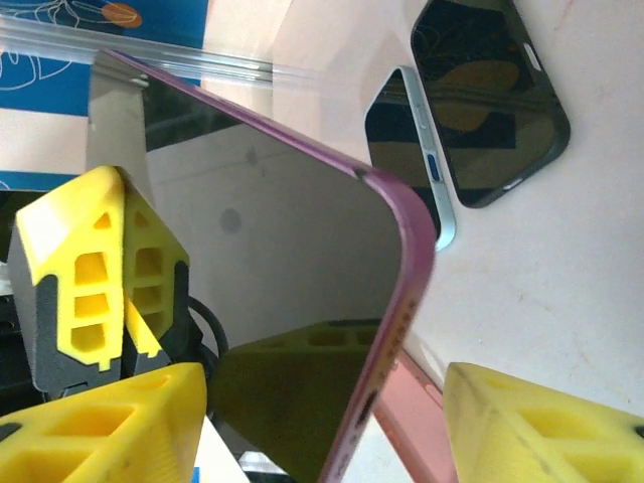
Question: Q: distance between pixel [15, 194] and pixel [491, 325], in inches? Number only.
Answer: 10.4

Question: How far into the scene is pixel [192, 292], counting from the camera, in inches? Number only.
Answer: 5.6

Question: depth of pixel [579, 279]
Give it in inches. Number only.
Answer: 7.0

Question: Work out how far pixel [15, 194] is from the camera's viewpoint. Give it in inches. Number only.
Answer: 7.7

